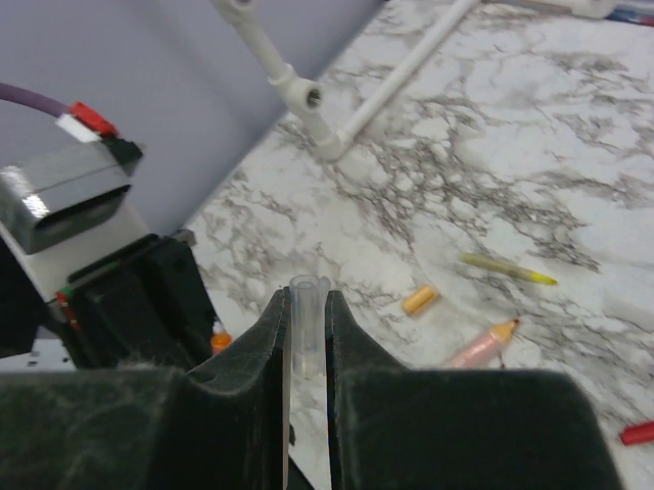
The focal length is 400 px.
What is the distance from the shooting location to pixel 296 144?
2.252 ft

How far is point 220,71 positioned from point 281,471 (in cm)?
69.3

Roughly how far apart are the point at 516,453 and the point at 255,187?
0.679 metres

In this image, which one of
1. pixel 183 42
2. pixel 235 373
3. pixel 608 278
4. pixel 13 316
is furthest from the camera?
pixel 183 42

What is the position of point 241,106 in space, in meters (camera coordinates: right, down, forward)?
(-0.160, -0.255, 0.722)

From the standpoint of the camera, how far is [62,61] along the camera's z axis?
51.8cm

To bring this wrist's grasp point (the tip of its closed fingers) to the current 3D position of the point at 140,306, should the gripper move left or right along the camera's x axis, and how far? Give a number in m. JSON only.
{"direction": "left", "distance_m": 0.083}

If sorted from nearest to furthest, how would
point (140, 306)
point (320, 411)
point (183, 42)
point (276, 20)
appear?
point (140, 306) < point (320, 411) < point (183, 42) < point (276, 20)

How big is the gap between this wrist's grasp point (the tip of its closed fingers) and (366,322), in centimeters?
36.0

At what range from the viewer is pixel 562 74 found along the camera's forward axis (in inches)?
21.02

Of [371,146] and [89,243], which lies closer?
[89,243]

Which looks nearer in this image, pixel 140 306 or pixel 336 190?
pixel 140 306

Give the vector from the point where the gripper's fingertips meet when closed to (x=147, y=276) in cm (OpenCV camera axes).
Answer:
(-8.6, -0.5, 5.3)

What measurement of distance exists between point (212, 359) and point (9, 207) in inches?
4.65

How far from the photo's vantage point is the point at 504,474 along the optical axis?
0.096ft

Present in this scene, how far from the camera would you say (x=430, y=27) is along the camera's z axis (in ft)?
2.221

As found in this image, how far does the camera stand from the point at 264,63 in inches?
18.42

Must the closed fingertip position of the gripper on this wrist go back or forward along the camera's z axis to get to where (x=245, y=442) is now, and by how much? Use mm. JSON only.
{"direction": "back", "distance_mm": 93}

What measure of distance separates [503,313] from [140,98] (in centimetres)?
58.8

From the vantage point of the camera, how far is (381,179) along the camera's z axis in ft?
1.908

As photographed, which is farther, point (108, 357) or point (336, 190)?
point (336, 190)

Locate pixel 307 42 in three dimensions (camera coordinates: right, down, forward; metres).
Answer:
(-0.043, -0.383, 0.741)

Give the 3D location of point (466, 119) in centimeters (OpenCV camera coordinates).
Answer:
(19.3, -18.2, 56.6)

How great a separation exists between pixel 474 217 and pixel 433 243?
0.059m

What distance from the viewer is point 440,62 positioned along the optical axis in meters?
0.632

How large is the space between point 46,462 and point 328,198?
58.5cm

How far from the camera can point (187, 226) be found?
72.3 centimetres
